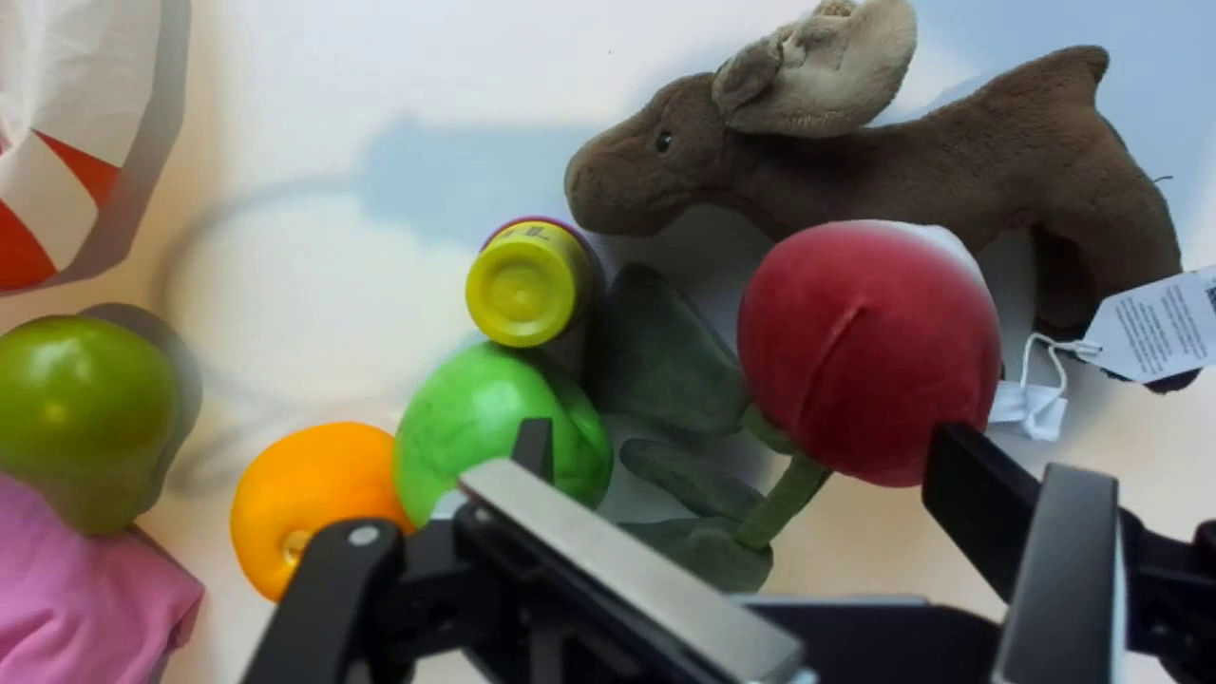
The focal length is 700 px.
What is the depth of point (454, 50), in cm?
27.5
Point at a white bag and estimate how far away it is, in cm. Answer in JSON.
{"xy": [78, 44], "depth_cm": 23.1}
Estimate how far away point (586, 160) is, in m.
0.25
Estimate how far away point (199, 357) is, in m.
0.30
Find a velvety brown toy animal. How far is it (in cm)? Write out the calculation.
Position in the image: (745, 141)
Edge pixels: (656, 95), (1167, 211)
Apparent span = sqrt((1167 - 656)^2 + (211 - 95)^2) = 524 px
True span: about 17.7 cm
Depth = focal length * true span / apparent span = 700 * 17.7 / 524 = 23.6 cm
